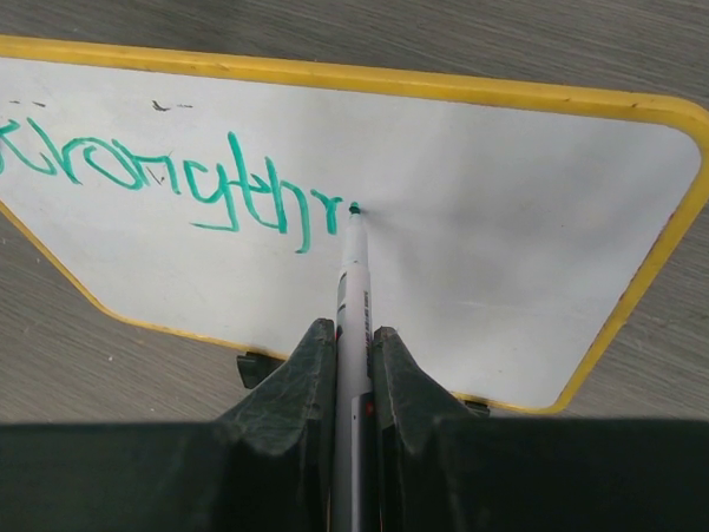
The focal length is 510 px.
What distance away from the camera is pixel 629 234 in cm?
15.4

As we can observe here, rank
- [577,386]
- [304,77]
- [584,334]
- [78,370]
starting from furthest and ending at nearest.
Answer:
[78,370], [577,386], [584,334], [304,77]

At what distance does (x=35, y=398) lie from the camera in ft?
1.31

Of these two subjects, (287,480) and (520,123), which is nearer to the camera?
(287,480)

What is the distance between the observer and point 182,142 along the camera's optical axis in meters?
0.18

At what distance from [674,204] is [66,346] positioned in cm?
40.5

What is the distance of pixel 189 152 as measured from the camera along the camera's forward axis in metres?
0.18

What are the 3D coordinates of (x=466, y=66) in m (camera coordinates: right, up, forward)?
(0.069, 0.121, 0.310)

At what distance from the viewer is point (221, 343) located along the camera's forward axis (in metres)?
0.33

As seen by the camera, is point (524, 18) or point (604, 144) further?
point (524, 18)

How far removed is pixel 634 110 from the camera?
4.73 inches

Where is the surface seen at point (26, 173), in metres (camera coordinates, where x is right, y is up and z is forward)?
(-0.143, 0.040, 0.225)

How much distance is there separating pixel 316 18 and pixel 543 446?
34.6 centimetres

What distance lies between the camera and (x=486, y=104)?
131mm

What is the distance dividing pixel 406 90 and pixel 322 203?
61mm

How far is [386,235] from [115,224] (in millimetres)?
136

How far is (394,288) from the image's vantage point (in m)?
0.22

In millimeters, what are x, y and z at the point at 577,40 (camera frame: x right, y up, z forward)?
(130, 131, 294)

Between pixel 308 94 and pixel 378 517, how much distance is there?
112mm

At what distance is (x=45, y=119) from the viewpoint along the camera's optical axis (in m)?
0.19

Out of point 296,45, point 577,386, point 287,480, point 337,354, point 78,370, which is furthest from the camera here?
point 78,370

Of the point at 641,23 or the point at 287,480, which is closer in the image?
the point at 287,480

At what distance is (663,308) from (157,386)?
340 mm
